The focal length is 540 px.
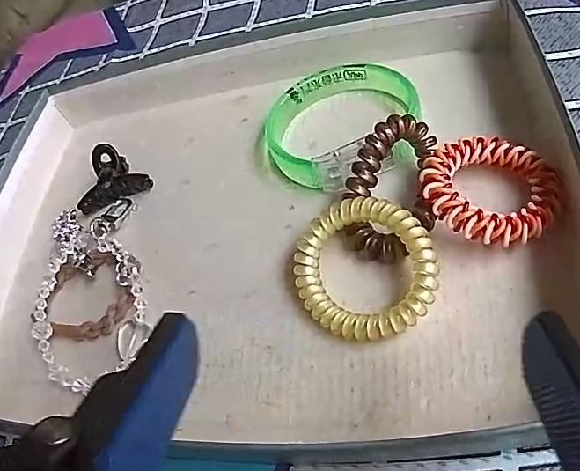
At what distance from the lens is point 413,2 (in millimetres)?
255

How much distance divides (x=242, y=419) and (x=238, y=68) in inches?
7.59

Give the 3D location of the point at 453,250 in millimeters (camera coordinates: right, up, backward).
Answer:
(64, -6, -206)

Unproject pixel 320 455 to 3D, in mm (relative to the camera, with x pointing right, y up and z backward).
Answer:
(8, -68, -157)

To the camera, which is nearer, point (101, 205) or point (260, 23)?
point (101, 205)

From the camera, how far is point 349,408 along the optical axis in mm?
185

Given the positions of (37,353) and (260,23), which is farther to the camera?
(260,23)

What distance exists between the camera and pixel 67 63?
422 millimetres

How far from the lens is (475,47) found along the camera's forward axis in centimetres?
26.6

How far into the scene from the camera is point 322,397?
0.624ft

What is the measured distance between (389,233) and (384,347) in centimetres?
4.5

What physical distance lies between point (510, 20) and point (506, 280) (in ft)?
0.460

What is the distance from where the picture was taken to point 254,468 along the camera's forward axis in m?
0.185

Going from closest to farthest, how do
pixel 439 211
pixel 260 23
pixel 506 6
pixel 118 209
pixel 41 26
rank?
pixel 439 211 < pixel 506 6 < pixel 118 209 < pixel 260 23 < pixel 41 26

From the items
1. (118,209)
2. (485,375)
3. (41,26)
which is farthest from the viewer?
(41,26)

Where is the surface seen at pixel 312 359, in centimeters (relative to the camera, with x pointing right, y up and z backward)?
(0.8, -4.7, -20.0)

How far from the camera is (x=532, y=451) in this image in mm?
156

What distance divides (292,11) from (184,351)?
29.9cm

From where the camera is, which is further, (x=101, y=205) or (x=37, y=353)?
(x=101, y=205)

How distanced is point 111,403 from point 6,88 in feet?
1.481

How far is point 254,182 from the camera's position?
25.9 centimetres

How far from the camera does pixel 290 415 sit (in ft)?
0.624

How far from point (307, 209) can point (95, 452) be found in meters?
0.176
